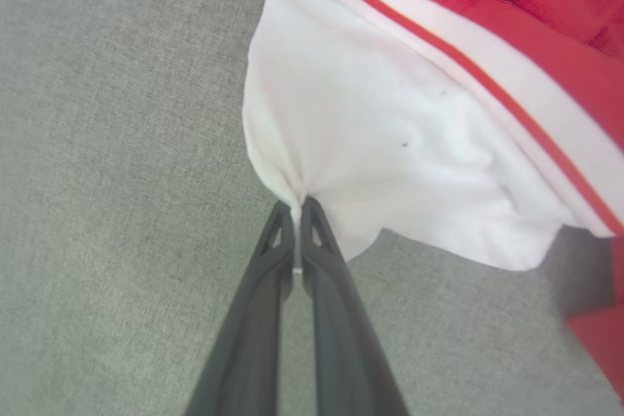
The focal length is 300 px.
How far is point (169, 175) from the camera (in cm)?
14.4
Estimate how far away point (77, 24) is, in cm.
14.7
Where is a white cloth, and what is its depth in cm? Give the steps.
Pixel: (374, 139)
Edges: (250, 48), (523, 269)
Apparent span = sqrt((523 - 250)^2 + (269 - 48)^2) = 351 px
Real span: about 15.1 cm
Depth = focal length * real span / apparent span = 300 * 15.1 / 351 = 12.9 cm
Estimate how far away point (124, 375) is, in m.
0.160
